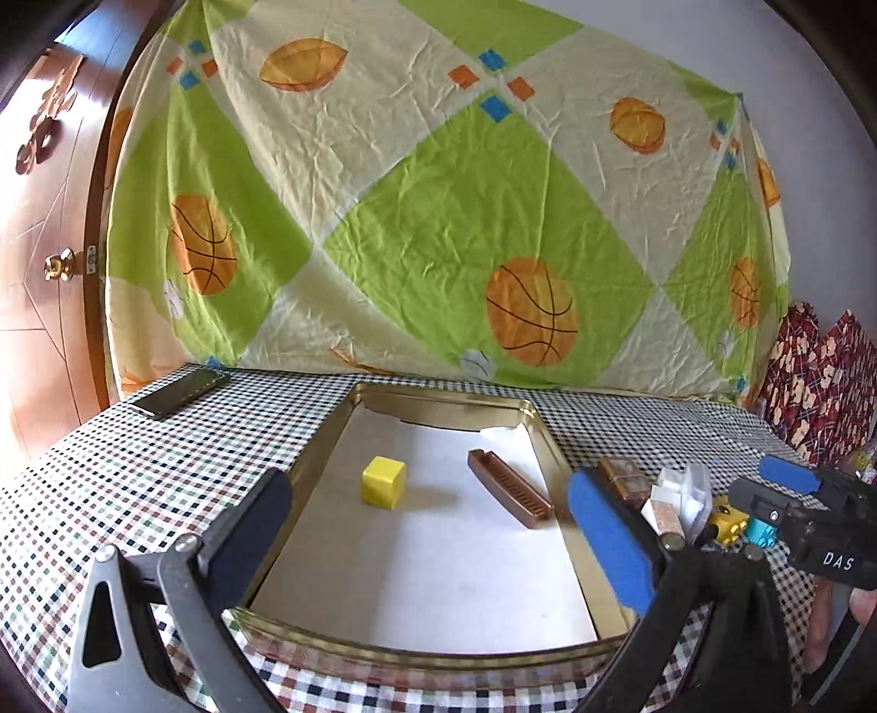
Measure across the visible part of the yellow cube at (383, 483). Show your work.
Actual size ≈ 3.9 cm
Opposite edges: (377, 507), (390, 458)
Size in the image = sqrt((390 - 377)^2 + (507 - 458)^2) = 51 px
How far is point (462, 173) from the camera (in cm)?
39.8
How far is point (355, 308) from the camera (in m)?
0.473
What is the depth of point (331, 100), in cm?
34.4
